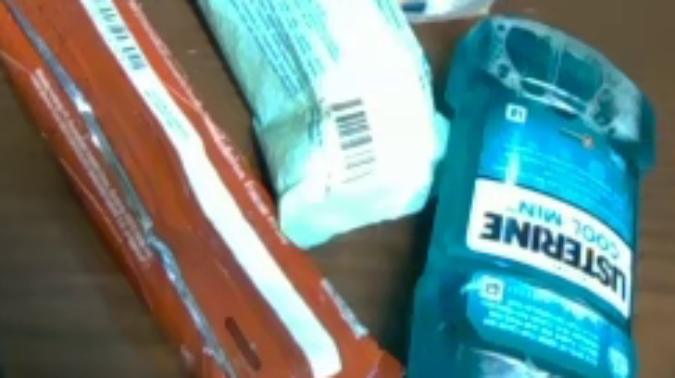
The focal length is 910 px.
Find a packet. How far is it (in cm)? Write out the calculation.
Pixel: (290, 368)
Endpoints: (99, 225), (230, 146)
Size in the image = √((230 - 99)² + (225 - 146)²) = 153 px
Actual size ≈ 4.2 cm
Distance from the camera = focal length · actual size / size in the image = 910 · 4.2 / 153 = 25.0 cm
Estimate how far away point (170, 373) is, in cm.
22.7
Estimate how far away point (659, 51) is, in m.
0.39
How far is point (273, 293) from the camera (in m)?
0.24
